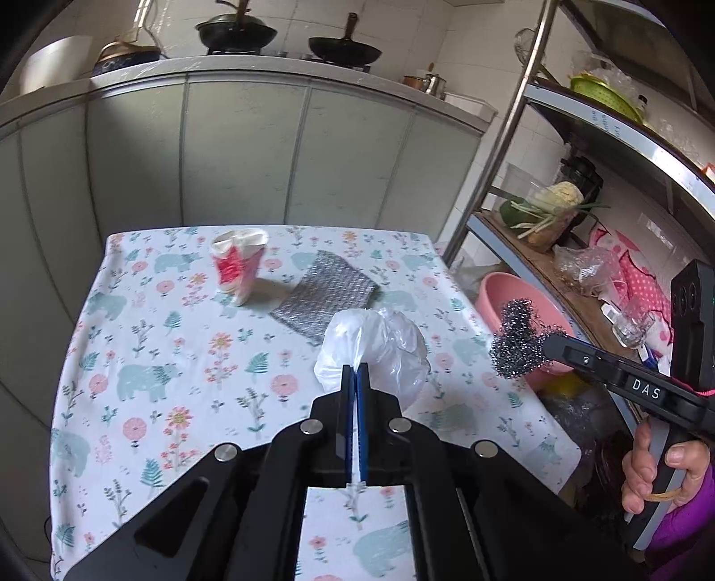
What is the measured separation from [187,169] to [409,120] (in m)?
0.801

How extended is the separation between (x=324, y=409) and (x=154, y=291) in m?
0.270

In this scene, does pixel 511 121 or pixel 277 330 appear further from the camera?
pixel 511 121

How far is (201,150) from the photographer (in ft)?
2.256

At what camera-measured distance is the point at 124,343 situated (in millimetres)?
195

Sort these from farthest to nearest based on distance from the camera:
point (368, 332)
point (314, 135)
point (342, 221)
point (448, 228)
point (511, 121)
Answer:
point (448, 228), point (342, 221), point (314, 135), point (511, 121), point (368, 332)

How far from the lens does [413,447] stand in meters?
0.069

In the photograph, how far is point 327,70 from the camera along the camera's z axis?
62.8 centimetres

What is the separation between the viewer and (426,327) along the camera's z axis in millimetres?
324

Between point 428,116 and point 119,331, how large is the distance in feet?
3.652

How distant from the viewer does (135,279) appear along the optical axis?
9.88 inches

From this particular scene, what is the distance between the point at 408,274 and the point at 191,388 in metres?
0.315

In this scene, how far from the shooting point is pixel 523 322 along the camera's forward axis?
196mm

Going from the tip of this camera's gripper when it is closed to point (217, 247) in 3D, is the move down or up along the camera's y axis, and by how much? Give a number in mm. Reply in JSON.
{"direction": "up", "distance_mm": 84}

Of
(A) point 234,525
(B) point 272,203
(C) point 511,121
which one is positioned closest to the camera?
(A) point 234,525

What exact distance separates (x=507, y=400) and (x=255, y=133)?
0.940 m

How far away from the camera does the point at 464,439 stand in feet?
0.725

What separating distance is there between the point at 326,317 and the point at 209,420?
155 millimetres

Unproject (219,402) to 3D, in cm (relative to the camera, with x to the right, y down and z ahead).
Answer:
(-11.0, 8.0, 19.4)

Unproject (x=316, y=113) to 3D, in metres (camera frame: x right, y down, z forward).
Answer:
(-0.126, -0.623, 0.740)

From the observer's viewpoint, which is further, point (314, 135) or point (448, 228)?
point (448, 228)

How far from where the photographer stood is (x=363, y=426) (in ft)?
0.273

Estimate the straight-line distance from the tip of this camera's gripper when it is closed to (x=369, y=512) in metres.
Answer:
0.120

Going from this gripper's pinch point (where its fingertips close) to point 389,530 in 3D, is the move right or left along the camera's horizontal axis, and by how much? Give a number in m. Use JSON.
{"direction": "right", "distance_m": 0.025}

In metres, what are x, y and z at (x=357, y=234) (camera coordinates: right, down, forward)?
(0.003, -0.107, 0.418)

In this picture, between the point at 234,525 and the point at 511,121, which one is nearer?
the point at 234,525

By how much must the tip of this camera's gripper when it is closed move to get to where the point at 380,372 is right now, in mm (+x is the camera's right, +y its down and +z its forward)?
(12, -2, -2)
